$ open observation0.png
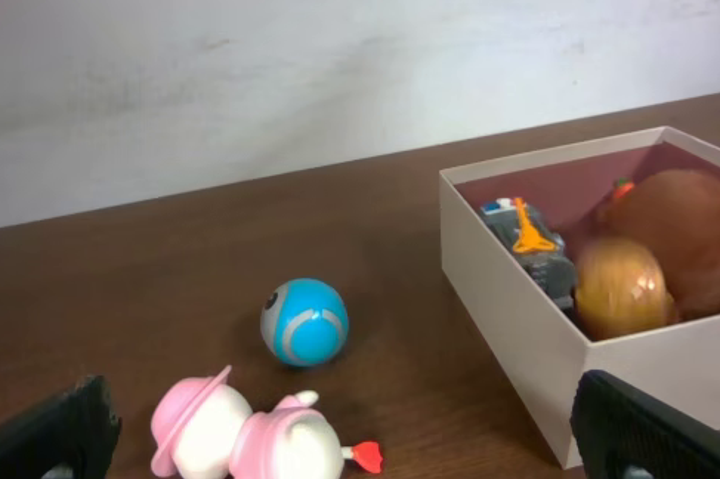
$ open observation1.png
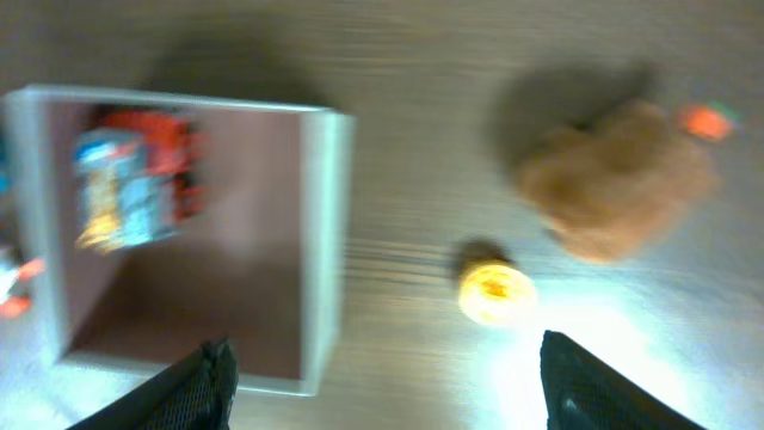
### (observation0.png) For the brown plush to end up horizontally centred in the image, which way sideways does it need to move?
left

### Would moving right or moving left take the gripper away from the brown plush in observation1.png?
left

